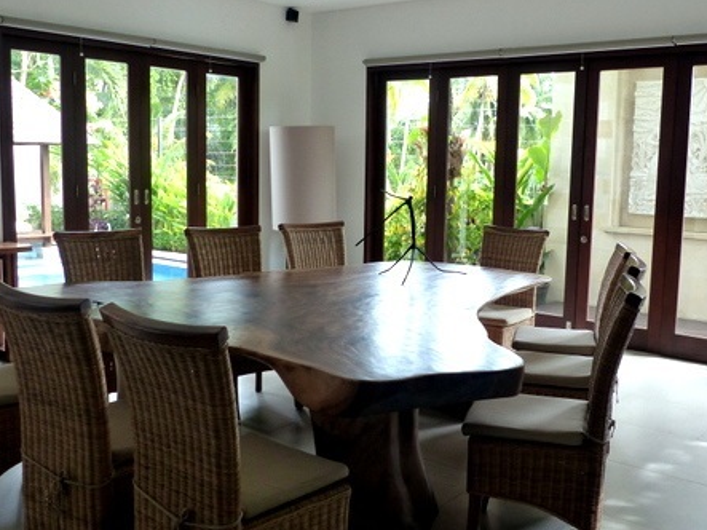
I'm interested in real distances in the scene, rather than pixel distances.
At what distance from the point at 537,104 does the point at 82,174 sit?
11.2 feet

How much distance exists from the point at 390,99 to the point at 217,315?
4.35 metres

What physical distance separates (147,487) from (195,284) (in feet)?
5.03

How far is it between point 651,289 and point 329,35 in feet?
11.8

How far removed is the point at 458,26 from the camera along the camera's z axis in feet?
20.1

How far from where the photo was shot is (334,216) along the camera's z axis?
6.94 m

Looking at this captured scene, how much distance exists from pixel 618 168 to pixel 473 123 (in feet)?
4.18

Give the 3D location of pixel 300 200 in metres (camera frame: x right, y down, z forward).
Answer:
(-0.44, -0.55, 6.53)

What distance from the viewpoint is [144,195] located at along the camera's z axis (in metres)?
5.98

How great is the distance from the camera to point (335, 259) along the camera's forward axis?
4779 millimetres

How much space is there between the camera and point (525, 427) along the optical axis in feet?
8.13

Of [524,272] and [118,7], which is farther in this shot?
[118,7]

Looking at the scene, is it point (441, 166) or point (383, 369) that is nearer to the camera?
point (383, 369)

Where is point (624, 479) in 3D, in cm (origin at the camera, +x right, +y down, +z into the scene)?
(115, 91, 321)

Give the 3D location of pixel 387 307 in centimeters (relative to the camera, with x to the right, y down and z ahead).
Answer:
(13, 17, 303)

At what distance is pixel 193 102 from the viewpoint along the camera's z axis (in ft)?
20.7

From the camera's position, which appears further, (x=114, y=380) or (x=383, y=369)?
(x=114, y=380)

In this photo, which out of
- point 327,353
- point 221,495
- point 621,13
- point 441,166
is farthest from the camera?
point 441,166

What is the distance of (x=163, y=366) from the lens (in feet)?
6.13

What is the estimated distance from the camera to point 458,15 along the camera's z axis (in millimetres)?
6111

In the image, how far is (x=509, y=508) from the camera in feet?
9.69

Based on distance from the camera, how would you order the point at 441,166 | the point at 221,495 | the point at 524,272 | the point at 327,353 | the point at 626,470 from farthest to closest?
the point at 441,166 → the point at 524,272 → the point at 626,470 → the point at 327,353 → the point at 221,495

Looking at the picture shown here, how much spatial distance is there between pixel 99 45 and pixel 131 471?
4.13 metres
